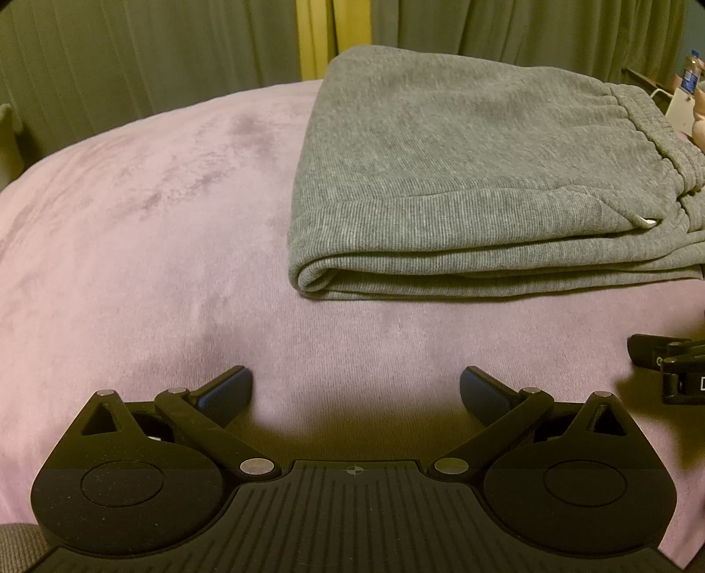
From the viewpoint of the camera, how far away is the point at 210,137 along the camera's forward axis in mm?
280

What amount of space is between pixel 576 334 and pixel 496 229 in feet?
0.282

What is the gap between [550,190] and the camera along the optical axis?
0.141 m

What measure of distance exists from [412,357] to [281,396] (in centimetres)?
6.5

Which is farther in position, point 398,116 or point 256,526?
point 398,116

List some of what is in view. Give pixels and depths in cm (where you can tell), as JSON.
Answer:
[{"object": "pink bed cover", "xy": [131, 229], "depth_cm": 20.8}, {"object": "water bottle", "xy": [690, 71]}, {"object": "yellow strip", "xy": [315, 39], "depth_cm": 84.4}]

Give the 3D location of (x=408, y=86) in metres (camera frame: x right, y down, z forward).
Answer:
(0.045, -0.172, 0.234)

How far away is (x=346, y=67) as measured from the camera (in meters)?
0.254

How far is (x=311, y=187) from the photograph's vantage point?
172 millimetres

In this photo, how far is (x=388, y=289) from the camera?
0.167 m

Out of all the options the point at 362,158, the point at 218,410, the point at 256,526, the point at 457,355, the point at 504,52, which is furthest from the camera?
the point at 504,52

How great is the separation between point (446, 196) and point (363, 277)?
2.19 inches

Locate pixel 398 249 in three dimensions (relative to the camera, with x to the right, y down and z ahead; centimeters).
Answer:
(1.9, -1.9, 14.1)

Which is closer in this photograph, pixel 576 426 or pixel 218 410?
pixel 576 426

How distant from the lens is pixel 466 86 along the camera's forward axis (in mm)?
231

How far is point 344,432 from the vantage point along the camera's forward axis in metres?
0.137

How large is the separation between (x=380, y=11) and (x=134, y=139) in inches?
35.73

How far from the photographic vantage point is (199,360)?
0.498 feet
